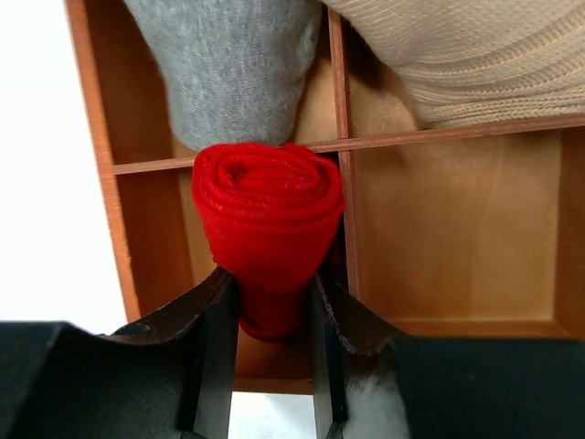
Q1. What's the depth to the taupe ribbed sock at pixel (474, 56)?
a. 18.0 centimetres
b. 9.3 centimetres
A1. b

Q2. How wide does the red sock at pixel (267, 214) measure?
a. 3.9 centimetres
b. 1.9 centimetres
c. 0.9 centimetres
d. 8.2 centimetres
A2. a

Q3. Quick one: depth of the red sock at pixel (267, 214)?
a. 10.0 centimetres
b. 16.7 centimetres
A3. a

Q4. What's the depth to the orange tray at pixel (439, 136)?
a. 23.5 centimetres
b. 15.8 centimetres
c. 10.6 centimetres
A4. c

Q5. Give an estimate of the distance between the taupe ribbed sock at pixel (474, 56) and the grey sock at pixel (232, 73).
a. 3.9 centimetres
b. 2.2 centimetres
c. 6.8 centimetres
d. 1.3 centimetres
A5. c

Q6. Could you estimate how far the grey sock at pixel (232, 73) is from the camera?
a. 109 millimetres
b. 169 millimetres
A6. a

